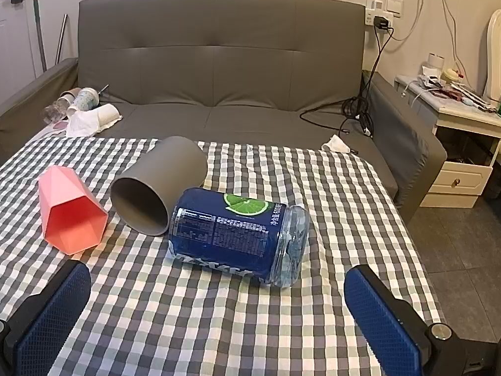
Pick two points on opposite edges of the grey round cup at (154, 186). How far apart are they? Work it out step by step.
Actual size: about 11.7 cm
Edge pixels: (126, 224), (190, 139)
Size in pixels = sqrt((190 - 126)^2 + (224 - 139)^2) = 106 px
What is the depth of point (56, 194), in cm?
26.2
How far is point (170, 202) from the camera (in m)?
0.28
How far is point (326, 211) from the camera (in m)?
0.34
